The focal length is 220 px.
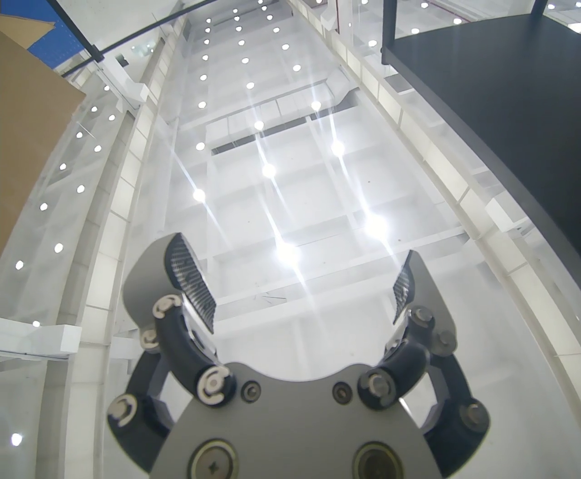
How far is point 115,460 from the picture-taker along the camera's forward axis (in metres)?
3.169

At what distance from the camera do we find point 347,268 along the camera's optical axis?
3855 millimetres

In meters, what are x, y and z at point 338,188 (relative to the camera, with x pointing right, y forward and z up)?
(0.830, 4.273, 1.005)

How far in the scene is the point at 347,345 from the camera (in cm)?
353.3

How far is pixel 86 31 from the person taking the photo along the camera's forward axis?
4.648 ft

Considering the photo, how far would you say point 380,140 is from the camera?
438.7 centimetres

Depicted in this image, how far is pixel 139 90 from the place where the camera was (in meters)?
5.363

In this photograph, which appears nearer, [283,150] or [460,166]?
[460,166]

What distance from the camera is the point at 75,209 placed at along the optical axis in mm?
4523

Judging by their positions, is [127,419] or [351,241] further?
[351,241]

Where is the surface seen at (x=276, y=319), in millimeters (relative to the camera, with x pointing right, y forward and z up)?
(-354, 3827, -1415)

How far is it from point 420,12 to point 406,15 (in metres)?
0.306

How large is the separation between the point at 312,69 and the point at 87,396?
8.515 meters

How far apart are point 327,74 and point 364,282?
5.098 metres

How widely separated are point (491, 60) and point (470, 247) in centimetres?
414.2

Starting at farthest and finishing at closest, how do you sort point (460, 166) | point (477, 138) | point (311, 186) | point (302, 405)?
point (311, 186)
point (460, 166)
point (477, 138)
point (302, 405)

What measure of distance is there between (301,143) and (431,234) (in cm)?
324.6

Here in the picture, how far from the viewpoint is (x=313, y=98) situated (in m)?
5.123

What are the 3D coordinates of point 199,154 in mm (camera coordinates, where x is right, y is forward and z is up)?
(-2441, 5398, 2156)

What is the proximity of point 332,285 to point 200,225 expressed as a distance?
120.83 inches

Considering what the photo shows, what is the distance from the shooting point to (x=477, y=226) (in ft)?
10.892

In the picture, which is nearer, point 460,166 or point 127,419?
point 127,419

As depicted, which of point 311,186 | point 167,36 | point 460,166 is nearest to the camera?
point 460,166
